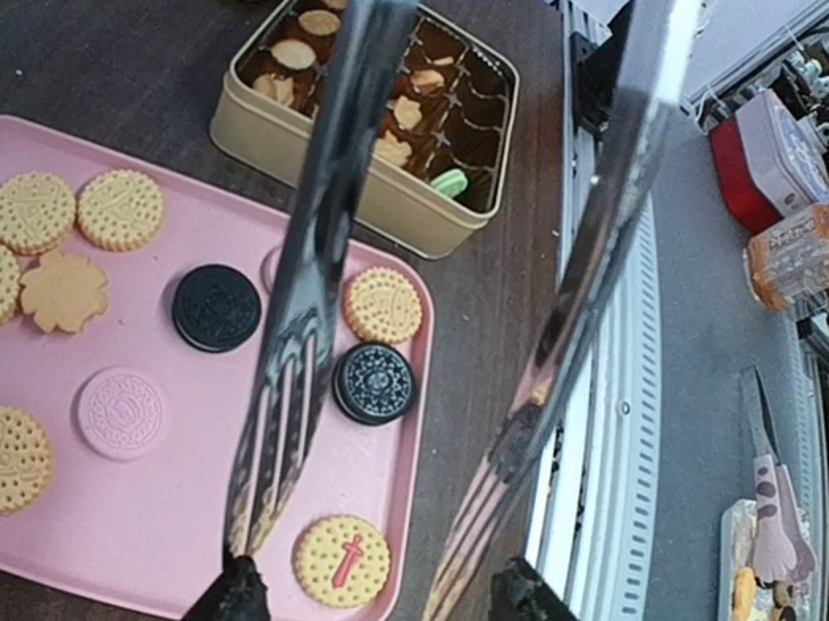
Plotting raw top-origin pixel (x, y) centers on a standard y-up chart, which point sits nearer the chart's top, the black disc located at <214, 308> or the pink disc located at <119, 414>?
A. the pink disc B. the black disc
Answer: A. the pink disc
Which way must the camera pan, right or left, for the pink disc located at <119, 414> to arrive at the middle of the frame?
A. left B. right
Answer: A. left
